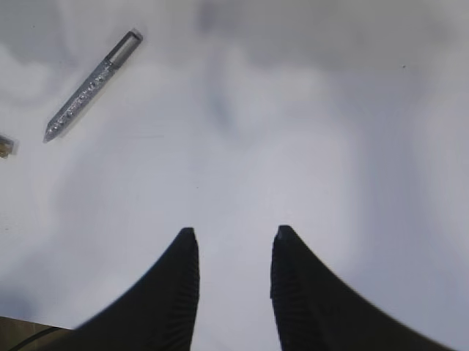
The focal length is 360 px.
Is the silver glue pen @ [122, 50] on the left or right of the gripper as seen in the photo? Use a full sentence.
Compared with the jaws, the silver glue pen @ [122, 50] is off to the left.
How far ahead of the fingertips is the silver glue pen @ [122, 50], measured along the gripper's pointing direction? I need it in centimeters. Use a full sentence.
The silver glue pen @ [122, 50] lies ahead of the gripper tips, along the gripper axis, by 21.9cm.
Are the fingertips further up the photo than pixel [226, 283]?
Yes.
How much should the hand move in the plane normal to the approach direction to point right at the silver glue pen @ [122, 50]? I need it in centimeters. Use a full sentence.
To center the silver glue pen @ [122, 50] on the tool axis, the gripper moves 8.8cm to the left and 3.3cm up.
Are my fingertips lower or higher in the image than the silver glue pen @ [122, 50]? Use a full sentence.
In the image, the fingertips appear lower than the silver glue pen @ [122, 50].
